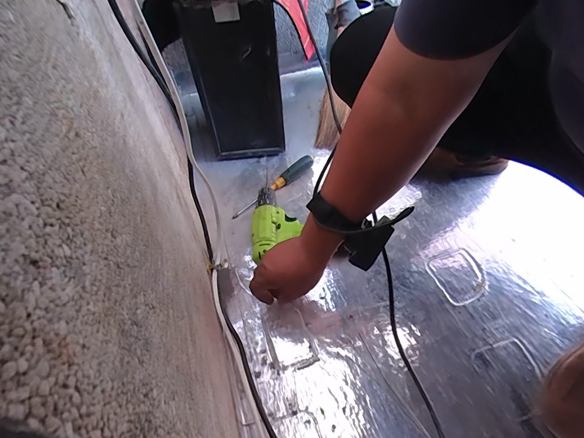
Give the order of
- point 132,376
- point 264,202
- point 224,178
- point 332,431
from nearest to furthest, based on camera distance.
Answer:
point 132,376, point 332,431, point 264,202, point 224,178

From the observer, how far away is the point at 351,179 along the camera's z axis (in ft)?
1.19

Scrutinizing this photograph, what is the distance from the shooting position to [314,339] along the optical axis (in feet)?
1.62

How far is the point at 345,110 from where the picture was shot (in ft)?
2.68

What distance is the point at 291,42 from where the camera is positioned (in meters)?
1.01

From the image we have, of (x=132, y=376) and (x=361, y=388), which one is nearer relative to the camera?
(x=132, y=376)

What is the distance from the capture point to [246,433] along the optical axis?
0.42 metres

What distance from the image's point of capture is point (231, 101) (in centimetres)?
70.1

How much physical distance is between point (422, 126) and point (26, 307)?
1.059 feet

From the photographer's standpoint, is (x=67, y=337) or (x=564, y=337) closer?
(x=67, y=337)

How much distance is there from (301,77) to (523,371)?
3.110 ft

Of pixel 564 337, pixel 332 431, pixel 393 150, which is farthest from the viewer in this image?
pixel 564 337

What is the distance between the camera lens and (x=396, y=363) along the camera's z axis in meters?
0.46

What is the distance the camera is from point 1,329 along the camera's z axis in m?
0.09

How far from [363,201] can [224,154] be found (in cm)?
49.8

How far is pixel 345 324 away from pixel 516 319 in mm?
257

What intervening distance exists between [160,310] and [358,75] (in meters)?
0.39

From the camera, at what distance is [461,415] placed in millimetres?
418

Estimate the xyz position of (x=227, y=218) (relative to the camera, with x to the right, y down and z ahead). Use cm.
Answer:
(-13.2, -0.1, 68.0)

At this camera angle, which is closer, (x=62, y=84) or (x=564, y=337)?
(x=62, y=84)

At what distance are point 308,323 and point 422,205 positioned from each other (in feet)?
1.09

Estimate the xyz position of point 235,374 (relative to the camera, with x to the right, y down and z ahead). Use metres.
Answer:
(-0.080, 0.221, 0.471)

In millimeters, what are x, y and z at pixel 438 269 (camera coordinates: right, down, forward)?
(252, 88, 571)
